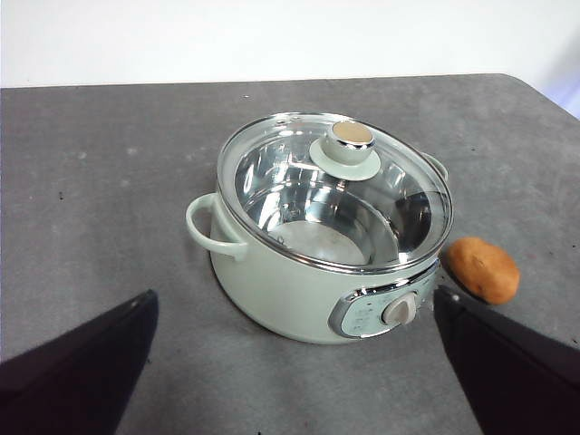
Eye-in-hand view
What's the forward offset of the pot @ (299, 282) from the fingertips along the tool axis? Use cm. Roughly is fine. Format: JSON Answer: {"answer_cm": 19}
